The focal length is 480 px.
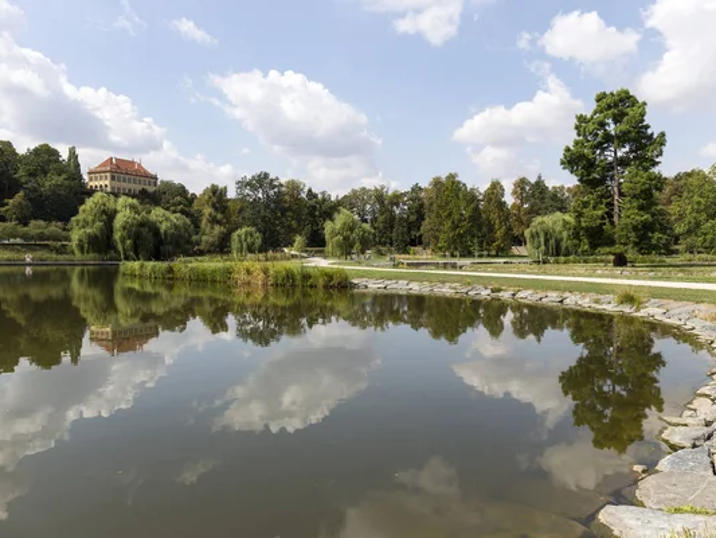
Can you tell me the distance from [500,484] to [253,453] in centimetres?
283

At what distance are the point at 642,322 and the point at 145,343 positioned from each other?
15.1m

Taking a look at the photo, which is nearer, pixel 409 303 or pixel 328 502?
pixel 328 502

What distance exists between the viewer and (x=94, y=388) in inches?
330

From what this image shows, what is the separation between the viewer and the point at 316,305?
67.8 feet

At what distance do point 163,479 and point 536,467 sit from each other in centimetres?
414

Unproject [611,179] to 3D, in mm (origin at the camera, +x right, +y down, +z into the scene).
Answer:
(16363, -5761, 31418)

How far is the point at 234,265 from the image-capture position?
31086 millimetres

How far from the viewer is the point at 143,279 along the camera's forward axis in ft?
112

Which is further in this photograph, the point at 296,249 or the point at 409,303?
the point at 296,249

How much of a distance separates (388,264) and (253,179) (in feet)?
137

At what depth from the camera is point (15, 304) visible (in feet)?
64.2

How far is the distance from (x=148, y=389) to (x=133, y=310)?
11619mm

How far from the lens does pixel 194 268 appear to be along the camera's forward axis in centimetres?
3311

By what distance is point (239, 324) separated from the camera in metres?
15.5

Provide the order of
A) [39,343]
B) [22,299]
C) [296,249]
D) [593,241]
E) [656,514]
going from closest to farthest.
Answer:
1. [656,514]
2. [39,343]
3. [22,299]
4. [593,241]
5. [296,249]

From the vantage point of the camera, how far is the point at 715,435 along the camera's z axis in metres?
6.07

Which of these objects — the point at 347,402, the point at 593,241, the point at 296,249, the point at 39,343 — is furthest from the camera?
the point at 296,249

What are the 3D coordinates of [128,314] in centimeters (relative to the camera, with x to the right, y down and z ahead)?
(-850, 167, 1764)

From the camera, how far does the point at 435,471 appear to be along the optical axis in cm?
540

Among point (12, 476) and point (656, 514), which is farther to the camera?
point (12, 476)

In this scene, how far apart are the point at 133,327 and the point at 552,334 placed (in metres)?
12.6

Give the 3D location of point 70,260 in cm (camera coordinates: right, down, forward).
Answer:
(-3165, -96, 5234)
